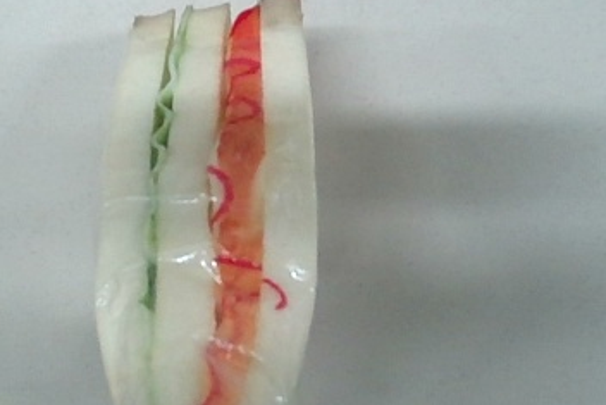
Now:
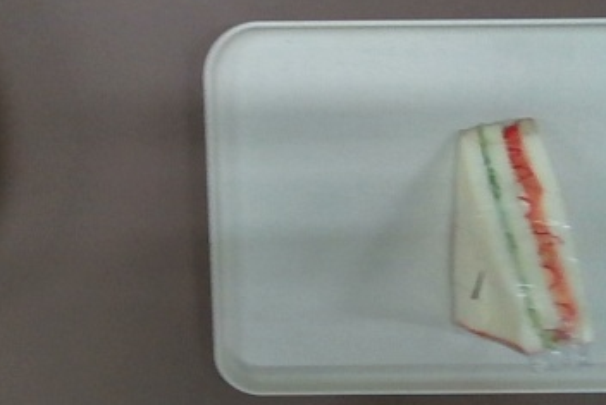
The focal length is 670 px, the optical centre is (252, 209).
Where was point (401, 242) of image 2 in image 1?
hidden
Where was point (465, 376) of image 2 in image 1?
out of view
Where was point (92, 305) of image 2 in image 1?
out of view
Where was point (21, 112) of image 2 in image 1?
out of view
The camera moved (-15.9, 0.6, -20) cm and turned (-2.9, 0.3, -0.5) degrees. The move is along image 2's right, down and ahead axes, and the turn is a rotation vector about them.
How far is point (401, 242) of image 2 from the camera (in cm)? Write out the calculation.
Same point in image 1: hidden, so can't triangulate
Depth by eye ~ 46.2 cm
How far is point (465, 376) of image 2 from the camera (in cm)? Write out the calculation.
Same point in image 1: out of view, so can't triangulate
Depth by eye ~ 49.5 cm
